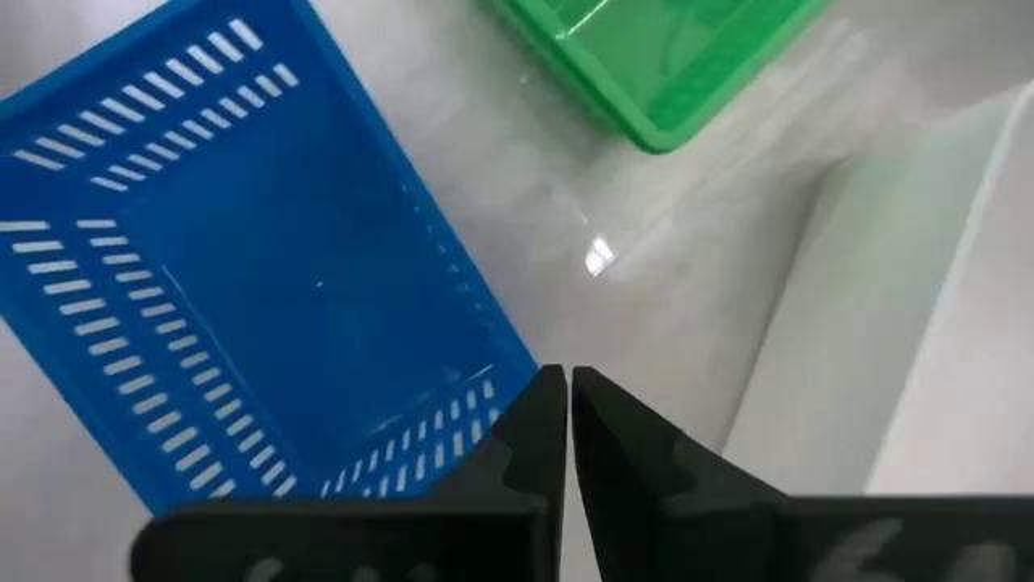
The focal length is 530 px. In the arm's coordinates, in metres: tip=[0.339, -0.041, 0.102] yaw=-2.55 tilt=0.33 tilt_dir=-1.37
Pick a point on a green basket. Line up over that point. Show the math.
Green basket: pixel (658, 59)
Spot straight below the gripper: (512, 329)
Error right in the picture ≈ 0.058 m
Error up in the picture ≈ 0.110 m
Picture right, in the arm's axes = (cos(yaw), sin(yaw)) = (cos(-2.55), sin(-2.55)) = (-0.830, -0.558)
Picture up, in the arm's axes = (-sin(yaw), cos(yaw)) = (0.558, -0.830)
Move = error right × picture right + error up × picture up = 0.058 × (-0.830, -0.558) + 0.110 × (0.558, -0.830) = (0.013, -0.124) m
New position = tip + move = (0.339, -0.041) + (0.013, -0.124) = (0.352, -0.165) m
Distance to move = √(0.013² + (-0.124)²) = 0.125 m
Lined up already (within 0.02 m)? 0.125 ≥ 0.02, so no
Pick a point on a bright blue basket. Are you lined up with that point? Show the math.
Bright blue basket: pixel (252, 314)
Spot straight below the gripper: (512, 329)
Error right in the picture ≈ -0.106 m
Error up in the picture ≈ 0.007 m
Picture right, in the arm's axes = (cos(yaw), sin(yaw)) = (cos(-2.55), sin(-2.55)) = (-0.830, -0.558)
Picture up, in the arm's axes = (-sin(yaw), cos(yaw)) = (0.558, -0.830)
Move = error right × picture right + error up × picture up = -0.106 × (-0.830, -0.558) + 0.007 × (0.558, -0.830) = (0.092, 0.053) m
New position = tip + move = (0.339, -0.041) + (0.092, 0.053) = (0.431, 0.012) m
Distance to move = √(0.092² + 0.053²) = 0.106 m
Lined up (within 0.02 m)? 0.106 ≥ 0.02, so no
